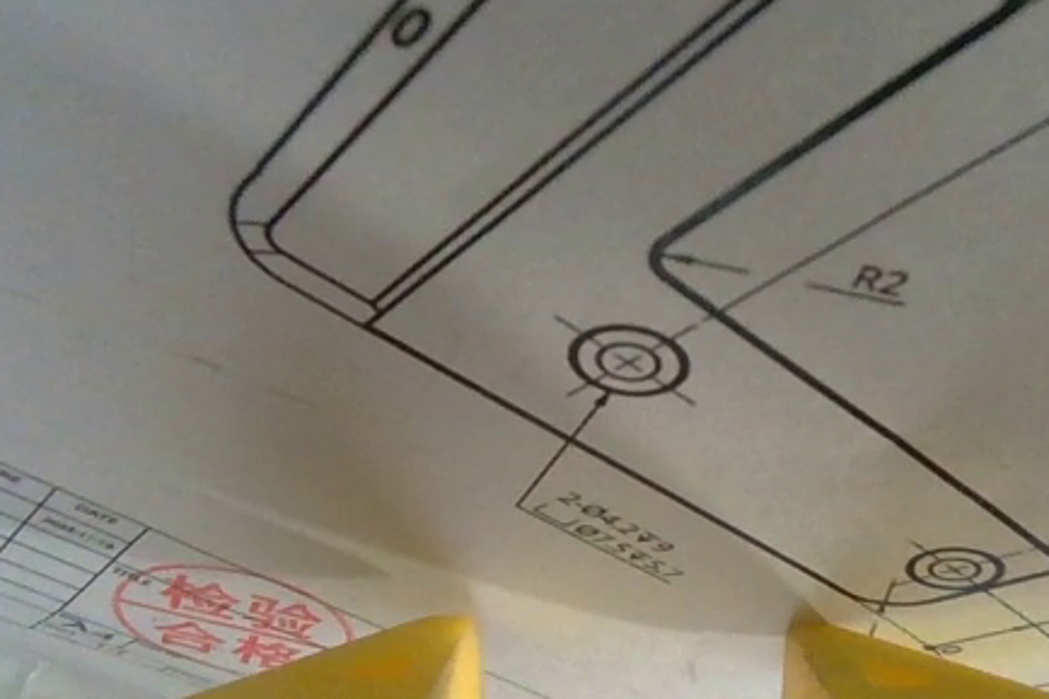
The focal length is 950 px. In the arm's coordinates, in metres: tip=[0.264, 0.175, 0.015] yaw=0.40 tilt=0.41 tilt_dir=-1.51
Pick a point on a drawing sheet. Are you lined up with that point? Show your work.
Drawing sheet: pixel (581, 59)
Spot straight below the gripper: (636, 654)
Gap right in the image ≈ -0.004 m
Gap up in the image ≈ 0.068 m
Image right, in the arm's axes = (cos(yaw), sin(yaw)) = (cos(0.40), sin(0.40)) = (0.921, 0.389)
Image up, in the arm's axes = (-sin(yaw), cos(yaw)) = (-0.389, 0.921)
Move = gap right × image right + gap up × image up = -0.004 × (0.921, 0.389) + 0.068 × (-0.389, 0.921) = (-0.030, 0.061) m
Goal = tip + move = (0.264, 0.175) + (-0.030, 0.061) = (0.234, 0.236) m
Length of the move = √((-0.030)² + 0.061²) = 0.068 m
Lined up (within 0.02 m)? 0.068 ≥ 0.02, so no
